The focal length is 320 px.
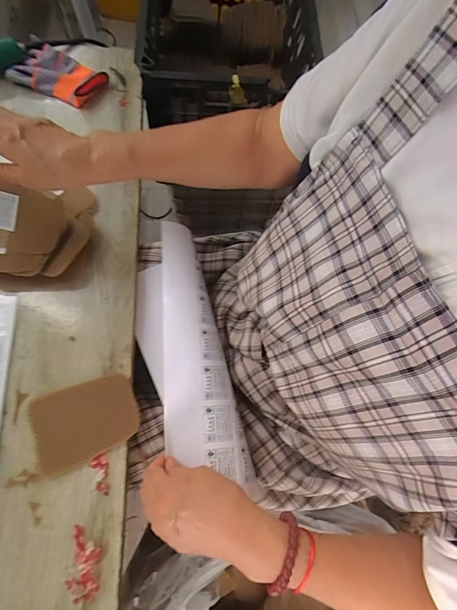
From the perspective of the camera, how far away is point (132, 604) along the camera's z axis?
1.615 feet

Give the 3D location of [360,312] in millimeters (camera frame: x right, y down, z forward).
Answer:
(87, 5, 209)

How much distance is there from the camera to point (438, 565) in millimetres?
231

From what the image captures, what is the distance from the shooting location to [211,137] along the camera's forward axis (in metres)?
0.360

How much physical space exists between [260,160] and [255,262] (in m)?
0.142

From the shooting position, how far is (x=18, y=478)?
0.363 metres

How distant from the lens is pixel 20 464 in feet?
1.226

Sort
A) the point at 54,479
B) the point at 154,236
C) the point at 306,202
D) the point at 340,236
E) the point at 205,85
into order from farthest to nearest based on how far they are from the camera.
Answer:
the point at 154,236
the point at 205,85
the point at 54,479
the point at 306,202
the point at 340,236

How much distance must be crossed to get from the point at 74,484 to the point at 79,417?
74mm

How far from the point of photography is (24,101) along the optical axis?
0.553 meters

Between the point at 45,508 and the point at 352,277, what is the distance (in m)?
0.414

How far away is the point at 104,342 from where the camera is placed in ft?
1.387

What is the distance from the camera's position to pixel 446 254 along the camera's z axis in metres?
0.185

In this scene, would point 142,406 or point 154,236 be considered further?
point 154,236

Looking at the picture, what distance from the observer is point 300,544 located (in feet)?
0.861

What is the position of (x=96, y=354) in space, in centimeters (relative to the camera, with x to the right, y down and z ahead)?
(-17.3, 6.5, 41.7)

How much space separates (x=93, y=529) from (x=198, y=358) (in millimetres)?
224

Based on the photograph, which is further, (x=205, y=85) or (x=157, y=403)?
(x=205, y=85)

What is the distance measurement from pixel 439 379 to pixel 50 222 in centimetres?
46.0

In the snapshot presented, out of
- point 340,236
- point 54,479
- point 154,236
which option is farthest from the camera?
point 154,236

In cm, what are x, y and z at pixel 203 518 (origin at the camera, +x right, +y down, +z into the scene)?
(-2.2, 18.1, 27.0)

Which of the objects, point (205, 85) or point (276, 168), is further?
point (205, 85)

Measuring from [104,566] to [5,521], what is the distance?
123 mm
